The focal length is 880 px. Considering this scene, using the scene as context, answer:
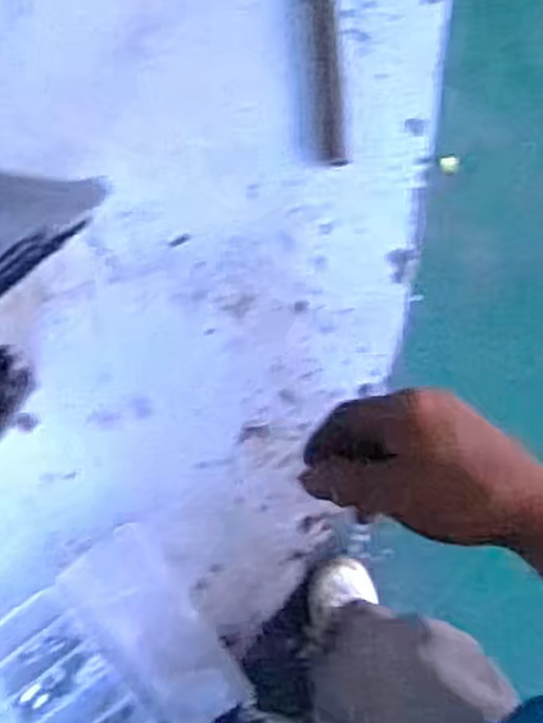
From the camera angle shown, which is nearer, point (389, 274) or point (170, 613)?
point (170, 613)

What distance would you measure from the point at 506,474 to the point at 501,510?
0.70 inches

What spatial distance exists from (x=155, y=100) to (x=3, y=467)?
1.377 feet

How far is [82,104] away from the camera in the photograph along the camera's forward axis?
3.067ft

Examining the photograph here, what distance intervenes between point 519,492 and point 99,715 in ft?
1.88

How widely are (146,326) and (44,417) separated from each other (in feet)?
0.46

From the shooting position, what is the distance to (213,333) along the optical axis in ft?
2.98

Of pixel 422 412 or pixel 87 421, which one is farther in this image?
pixel 87 421

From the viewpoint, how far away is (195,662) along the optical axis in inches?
32.75

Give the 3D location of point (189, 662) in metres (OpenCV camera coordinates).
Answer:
(-0.079, 0.289, 0.833)

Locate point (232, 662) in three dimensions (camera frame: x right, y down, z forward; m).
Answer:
(-0.037, 0.285, 0.823)

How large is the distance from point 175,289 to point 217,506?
22.9cm

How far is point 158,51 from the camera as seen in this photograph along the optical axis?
94.6 cm

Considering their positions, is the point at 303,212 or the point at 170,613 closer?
the point at 170,613

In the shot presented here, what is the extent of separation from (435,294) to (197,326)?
0.61 m

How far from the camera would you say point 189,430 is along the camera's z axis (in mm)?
892

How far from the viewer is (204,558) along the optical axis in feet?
2.82

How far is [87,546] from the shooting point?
0.86 m

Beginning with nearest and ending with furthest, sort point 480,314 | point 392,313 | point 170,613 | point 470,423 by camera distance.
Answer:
1. point 470,423
2. point 170,613
3. point 392,313
4. point 480,314

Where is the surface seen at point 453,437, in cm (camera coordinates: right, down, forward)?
(9.0, 3.8, 44.1)

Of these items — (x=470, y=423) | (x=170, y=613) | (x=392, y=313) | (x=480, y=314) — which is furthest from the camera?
(x=480, y=314)

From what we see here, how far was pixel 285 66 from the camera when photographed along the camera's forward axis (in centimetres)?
94.8

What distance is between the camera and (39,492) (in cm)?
86.8
